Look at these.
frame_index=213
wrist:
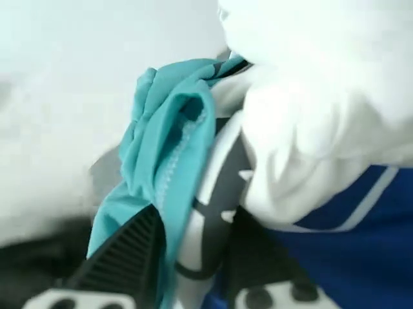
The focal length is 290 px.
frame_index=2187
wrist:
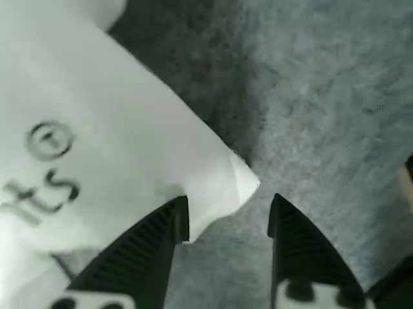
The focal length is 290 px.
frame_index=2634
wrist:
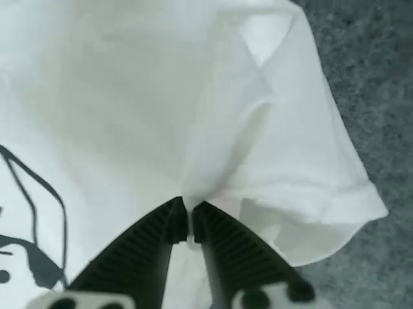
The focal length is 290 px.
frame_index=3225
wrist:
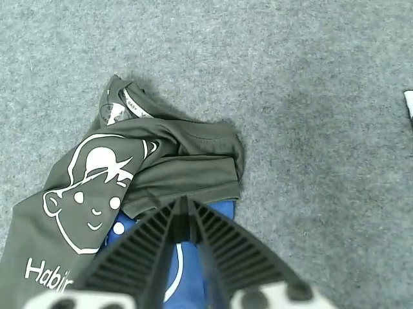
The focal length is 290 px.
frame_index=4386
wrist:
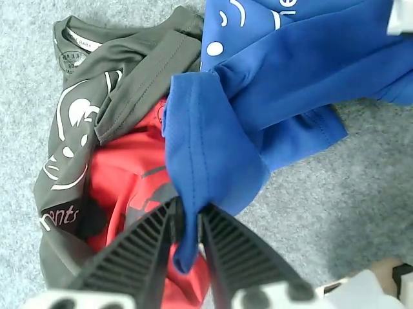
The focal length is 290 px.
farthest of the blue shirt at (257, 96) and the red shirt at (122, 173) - the red shirt
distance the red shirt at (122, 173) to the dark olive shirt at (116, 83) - 8 centimetres
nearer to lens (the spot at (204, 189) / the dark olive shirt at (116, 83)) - the spot at (204, 189)
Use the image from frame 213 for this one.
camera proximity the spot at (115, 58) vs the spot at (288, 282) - the spot at (288, 282)
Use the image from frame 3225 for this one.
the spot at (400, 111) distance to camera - 30 centimetres
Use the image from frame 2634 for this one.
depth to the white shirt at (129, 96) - 15 centimetres
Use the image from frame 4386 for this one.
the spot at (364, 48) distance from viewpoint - 18 centimetres
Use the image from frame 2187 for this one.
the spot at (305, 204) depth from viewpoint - 15 centimetres
